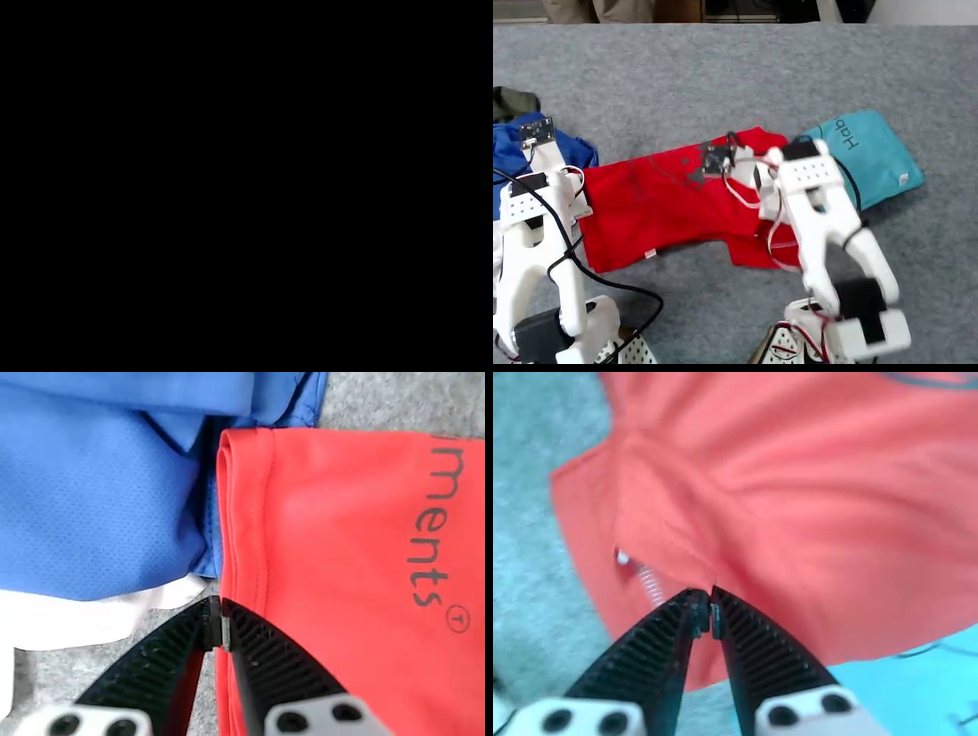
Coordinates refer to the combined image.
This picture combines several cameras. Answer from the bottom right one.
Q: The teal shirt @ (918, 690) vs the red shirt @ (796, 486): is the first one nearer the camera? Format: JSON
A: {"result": false}
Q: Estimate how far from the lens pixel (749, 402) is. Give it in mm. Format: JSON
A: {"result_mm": 130}
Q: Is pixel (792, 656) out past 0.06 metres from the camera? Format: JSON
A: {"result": true}
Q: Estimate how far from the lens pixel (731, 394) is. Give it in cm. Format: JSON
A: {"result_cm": 12.9}
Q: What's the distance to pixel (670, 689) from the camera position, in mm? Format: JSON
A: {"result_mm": 89}
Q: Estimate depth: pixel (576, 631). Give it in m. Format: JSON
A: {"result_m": 0.183}
